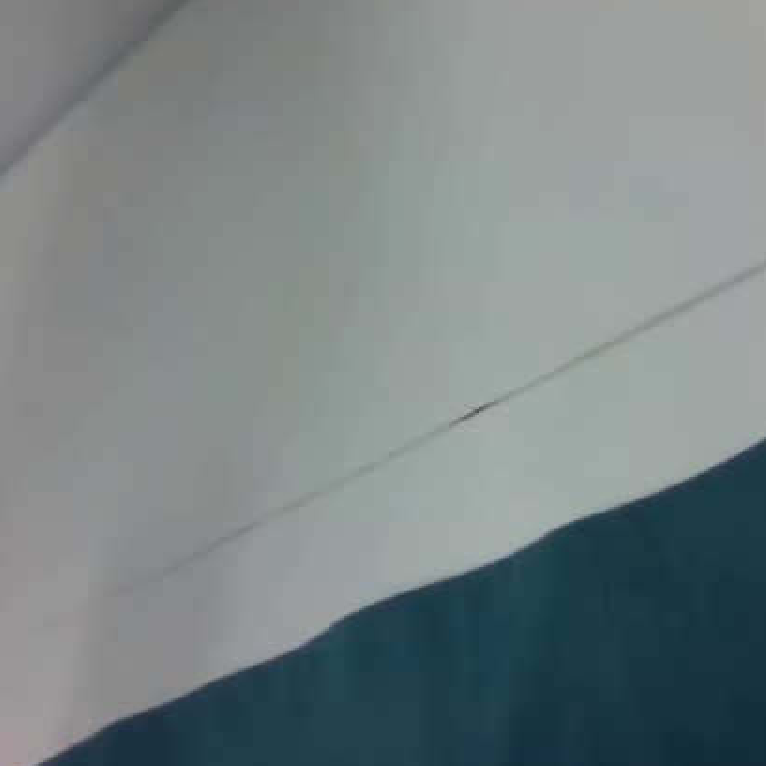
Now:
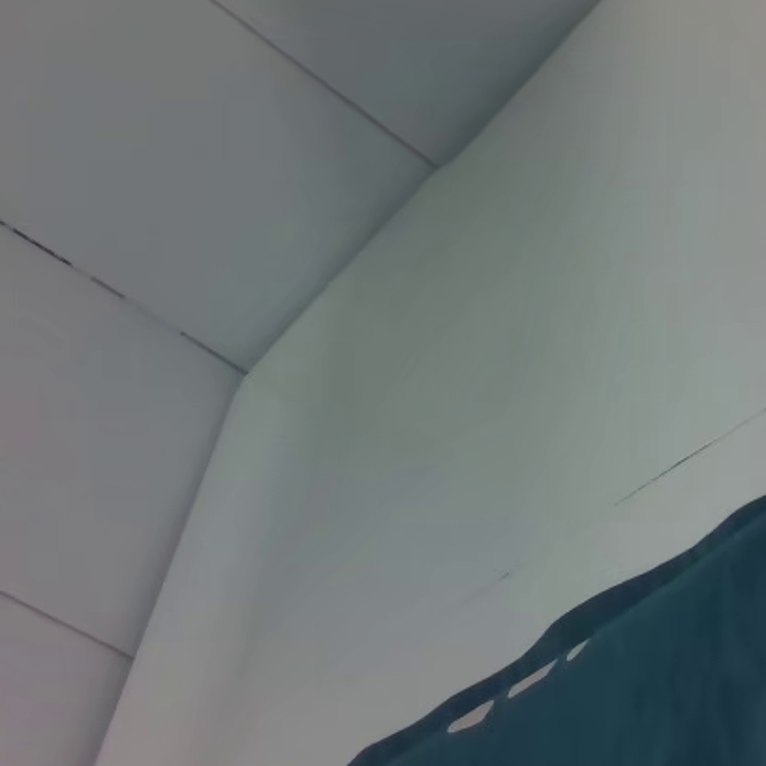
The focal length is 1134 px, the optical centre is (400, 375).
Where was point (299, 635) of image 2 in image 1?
[34, 542]
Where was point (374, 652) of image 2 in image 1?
[125, 576]
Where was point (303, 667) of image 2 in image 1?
[39, 582]
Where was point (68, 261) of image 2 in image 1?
out of view
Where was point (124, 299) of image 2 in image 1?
out of view
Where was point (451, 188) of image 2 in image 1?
[212, 21]
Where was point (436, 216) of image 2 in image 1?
[194, 53]
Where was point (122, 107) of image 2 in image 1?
out of view
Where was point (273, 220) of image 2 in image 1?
out of view
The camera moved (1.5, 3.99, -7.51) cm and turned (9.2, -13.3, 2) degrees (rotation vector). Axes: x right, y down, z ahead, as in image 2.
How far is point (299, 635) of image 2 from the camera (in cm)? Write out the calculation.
Same point in image 1: (34, 542)
Lens distortion: small
With the camera's turn undone = (34, 542) rotated by (-9.2, 13.3, -2) degrees = (310, 731)
Disparity in y = 731 - 635 = 96 px
Pixels from centre = 731 - 375 = 356 px
Depth = (focal length · move down - pixels from centre · move ahead) / disparity = (1134 · 3.99 - 356 · (-7.51)) / 96 = (4524.66 - (-2673.56)) / 96 = 7198.22 / 96 = 75.0 cm
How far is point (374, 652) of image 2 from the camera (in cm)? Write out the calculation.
Same point in image 1: (125, 576)
Lens distortion: small
With the camera's turn undone = (125, 576) rotated by (-9.2, 13.3, -2) degrees = (399, 768)
Disparity in y = 768 - 652 = 116 px
Pixels from centre = 768 - 375 = 393 px
Depth = (focal length · move down - pixels from centre · move ahead) / disparity = (1134 · 3.99 - 393 · (-7.51)) / 116 = (4524.66 - (-2951.43)) / 116 = 7476.09 / 116 = 64.4 cm
